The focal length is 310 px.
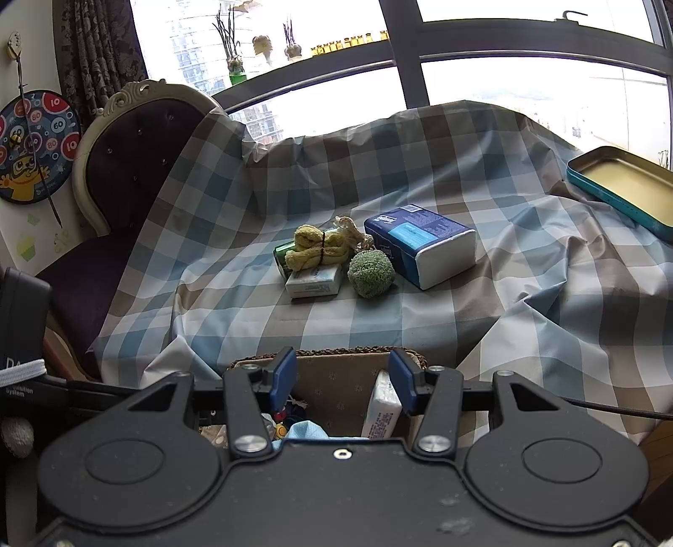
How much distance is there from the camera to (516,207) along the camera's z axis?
535 millimetres

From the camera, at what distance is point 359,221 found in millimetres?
657

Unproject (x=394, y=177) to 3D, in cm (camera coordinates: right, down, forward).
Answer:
(11.7, -23.6, 71.5)

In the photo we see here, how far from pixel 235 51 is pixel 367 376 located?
1059mm

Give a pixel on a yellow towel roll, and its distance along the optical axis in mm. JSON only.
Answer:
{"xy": [316, 248], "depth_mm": 453}

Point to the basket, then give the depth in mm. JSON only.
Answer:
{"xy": [336, 356], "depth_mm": 331}

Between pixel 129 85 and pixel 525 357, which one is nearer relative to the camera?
pixel 525 357

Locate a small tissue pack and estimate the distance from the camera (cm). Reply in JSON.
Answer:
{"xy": [313, 282], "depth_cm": 43.8}

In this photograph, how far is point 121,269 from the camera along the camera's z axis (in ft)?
2.050

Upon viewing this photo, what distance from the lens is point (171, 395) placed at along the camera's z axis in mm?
78

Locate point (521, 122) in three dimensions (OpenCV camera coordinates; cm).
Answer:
(43.6, -38.3, 62.3)

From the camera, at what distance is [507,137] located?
2.065ft

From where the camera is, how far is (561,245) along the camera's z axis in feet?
1.200

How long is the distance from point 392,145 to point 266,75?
49.8 centimetres

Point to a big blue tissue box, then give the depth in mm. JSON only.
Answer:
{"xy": [420, 244], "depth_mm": 386}

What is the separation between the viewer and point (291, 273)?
1.585 ft

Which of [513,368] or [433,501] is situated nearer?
[433,501]

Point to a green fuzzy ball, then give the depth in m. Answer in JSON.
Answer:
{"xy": [371, 274], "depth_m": 0.393}

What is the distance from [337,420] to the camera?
35.4 centimetres

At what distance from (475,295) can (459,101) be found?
55.4 centimetres

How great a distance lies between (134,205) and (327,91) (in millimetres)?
689

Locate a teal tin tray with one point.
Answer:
(622, 185)

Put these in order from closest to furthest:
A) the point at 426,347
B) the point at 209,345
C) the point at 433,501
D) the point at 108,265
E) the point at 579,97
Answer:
the point at 433,501, the point at 426,347, the point at 209,345, the point at 108,265, the point at 579,97
